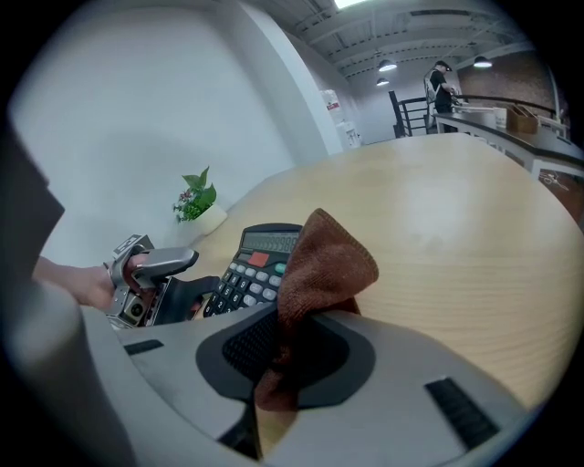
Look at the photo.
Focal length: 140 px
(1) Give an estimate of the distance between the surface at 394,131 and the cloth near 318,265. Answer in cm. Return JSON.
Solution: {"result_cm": 563.5}
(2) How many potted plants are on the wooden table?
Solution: There is one potted plant on the table.
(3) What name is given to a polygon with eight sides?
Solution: An octagon
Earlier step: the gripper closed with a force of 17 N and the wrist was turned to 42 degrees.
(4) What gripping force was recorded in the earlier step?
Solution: The recorded gripping force was 17 N.
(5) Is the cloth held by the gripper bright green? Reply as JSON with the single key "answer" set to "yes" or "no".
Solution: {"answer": "no"}
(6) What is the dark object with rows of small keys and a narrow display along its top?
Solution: It is a calculator.
